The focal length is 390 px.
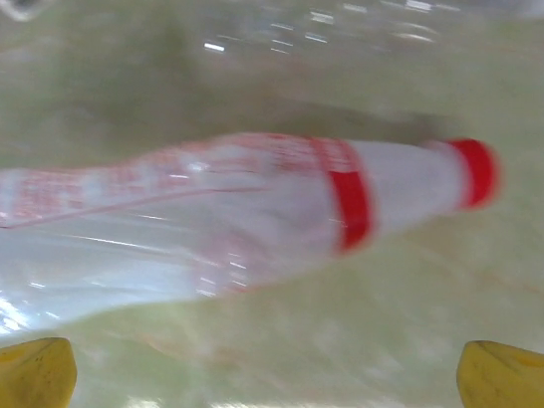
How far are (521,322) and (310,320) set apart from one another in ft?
0.334

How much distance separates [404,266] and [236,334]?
0.271 feet

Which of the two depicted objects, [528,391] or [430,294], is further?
[430,294]

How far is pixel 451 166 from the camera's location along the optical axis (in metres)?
0.152

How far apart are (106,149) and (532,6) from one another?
0.639ft

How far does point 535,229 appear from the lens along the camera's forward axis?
0.617 ft

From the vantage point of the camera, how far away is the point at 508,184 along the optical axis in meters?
0.187

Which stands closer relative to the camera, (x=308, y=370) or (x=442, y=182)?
(x=442, y=182)

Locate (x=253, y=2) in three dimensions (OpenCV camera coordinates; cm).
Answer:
(-0.8, -9.0, 17.6)

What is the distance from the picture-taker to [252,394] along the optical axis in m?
0.173

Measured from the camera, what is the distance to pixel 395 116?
7.17 inches

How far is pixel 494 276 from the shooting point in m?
0.186

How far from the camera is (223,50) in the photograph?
17.5 cm

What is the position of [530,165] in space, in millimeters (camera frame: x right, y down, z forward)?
(123, -18, 188)

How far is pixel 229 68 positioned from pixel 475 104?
0.380 ft

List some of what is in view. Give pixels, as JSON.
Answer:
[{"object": "red-capped bottle", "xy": [222, 214]}]

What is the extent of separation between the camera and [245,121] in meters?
0.175

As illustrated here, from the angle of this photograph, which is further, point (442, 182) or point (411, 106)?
point (411, 106)
